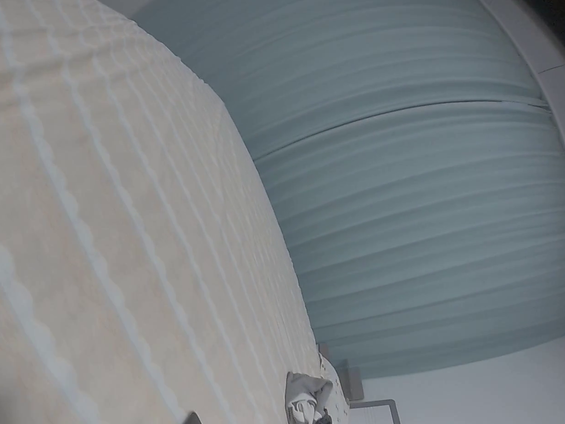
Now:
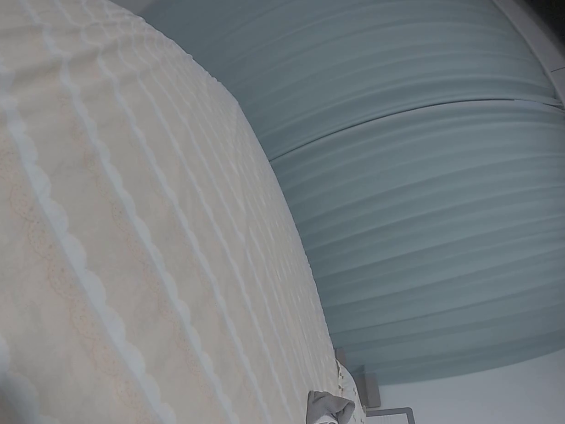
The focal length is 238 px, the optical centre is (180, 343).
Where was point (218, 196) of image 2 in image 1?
[196, 181]
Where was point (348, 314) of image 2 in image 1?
[330, 309]
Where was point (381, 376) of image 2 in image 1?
[364, 370]
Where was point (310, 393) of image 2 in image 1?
[289, 374]
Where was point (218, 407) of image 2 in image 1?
[192, 355]
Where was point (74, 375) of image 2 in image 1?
[62, 294]
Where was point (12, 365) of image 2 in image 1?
[14, 276]
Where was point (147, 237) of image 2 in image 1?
[129, 203]
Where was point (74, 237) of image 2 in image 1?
[70, 193]
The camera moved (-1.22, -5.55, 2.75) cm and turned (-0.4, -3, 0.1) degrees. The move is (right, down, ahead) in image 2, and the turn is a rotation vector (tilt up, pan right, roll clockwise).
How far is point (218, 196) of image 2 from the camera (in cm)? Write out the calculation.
Match in image 1: (196, 181)
Lens distortion: too large to triangulate
Depth ~ 34.0 cm
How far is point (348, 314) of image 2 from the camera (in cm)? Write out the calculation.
Match in image 1: (330, 309)
Lens distortion: too large to triangulate
Depth ~ 137.7 cm
